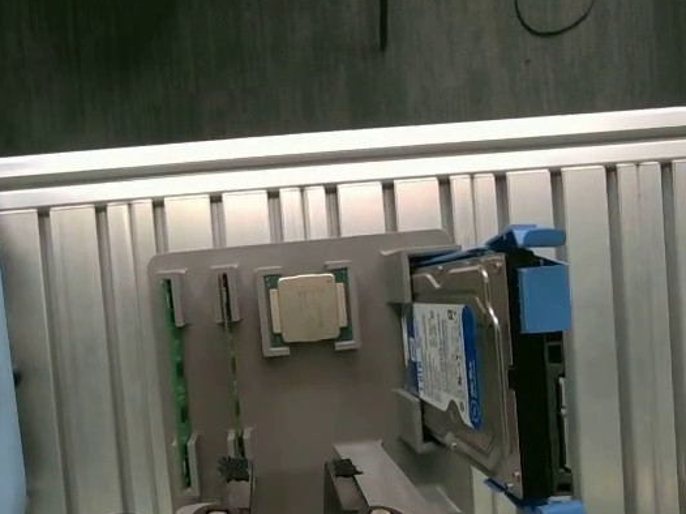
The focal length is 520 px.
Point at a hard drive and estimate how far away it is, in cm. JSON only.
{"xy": [487, 315], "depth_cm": 22.1}
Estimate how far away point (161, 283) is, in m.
0.33
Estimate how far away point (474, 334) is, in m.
0.23
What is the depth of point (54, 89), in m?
1.18
